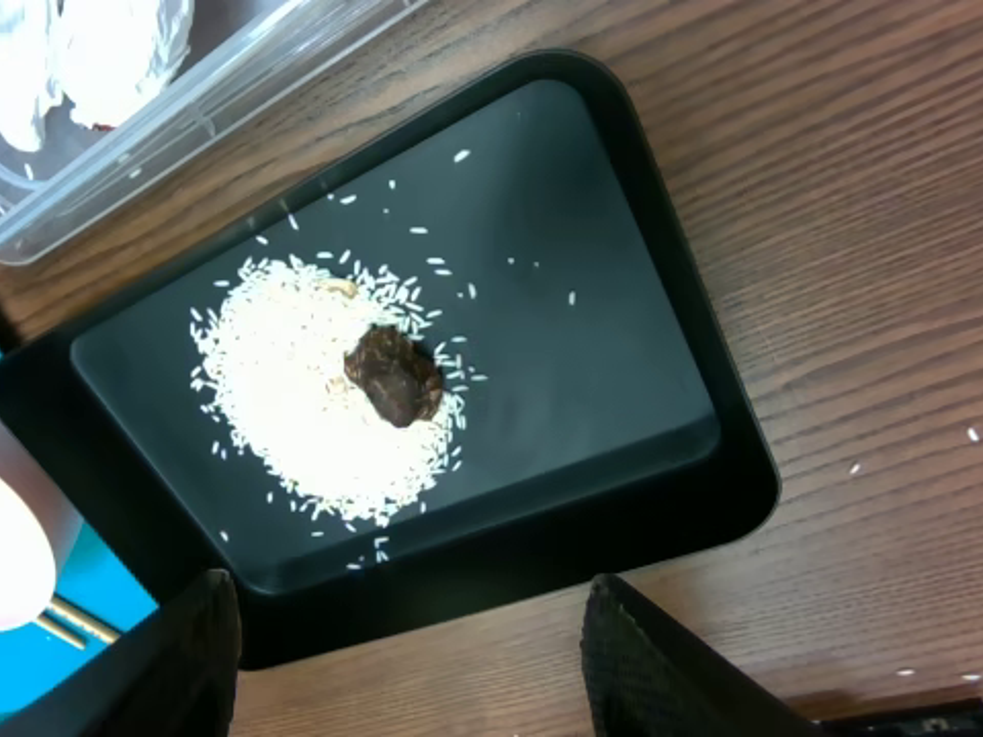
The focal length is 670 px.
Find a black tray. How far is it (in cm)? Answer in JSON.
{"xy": [615, 478], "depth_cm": 28.6}
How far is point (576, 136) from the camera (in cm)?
22.8
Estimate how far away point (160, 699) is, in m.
0.07
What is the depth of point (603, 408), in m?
0.27
